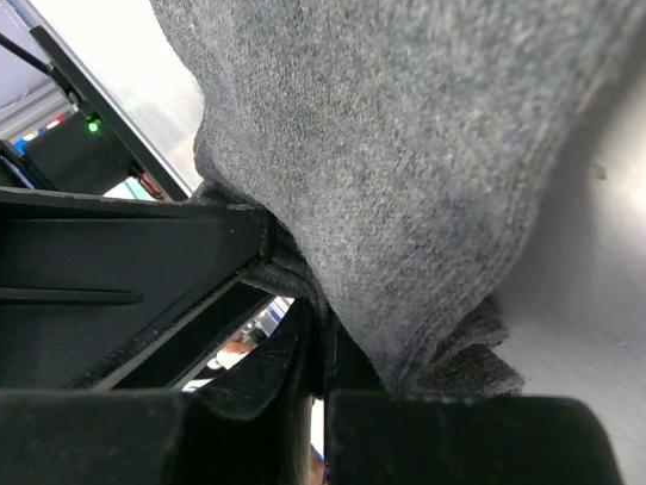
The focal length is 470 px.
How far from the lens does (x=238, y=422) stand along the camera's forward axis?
0.046 m

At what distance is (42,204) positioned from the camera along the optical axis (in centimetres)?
11.4

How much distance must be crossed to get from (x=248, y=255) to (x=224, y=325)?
0.182ft

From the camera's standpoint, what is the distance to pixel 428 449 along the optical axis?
31 millimetres

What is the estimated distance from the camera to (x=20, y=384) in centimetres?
11.5

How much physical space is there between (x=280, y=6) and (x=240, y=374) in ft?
0.197

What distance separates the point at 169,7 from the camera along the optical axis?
97mm

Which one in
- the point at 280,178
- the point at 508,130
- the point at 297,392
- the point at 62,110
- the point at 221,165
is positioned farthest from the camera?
the point at 62,110

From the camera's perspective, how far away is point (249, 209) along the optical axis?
0.119m

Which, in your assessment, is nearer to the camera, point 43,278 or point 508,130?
point 508,130

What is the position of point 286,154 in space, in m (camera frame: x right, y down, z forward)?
(-0.007, -0.018, 0.094)

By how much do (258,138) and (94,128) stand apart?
0.314 metres

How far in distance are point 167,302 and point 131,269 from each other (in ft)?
0.041

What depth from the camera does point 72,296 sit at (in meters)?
0.115

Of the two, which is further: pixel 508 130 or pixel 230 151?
pixel 230 151

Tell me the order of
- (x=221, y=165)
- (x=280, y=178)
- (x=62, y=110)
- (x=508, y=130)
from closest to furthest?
(x=508, y=130), (x=280, y=178), (x=221, y=165), (x=62, y=110)

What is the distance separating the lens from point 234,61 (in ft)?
0.296

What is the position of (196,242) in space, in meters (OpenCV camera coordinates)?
(-0.031, 0.000, 0.117)

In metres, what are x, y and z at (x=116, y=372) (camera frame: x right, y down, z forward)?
(-0.049, 0.031, 0.113)

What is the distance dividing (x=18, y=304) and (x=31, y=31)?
1.164 ft

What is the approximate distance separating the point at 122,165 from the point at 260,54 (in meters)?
0.330

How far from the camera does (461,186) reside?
60mm

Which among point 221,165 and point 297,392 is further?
point 221,165
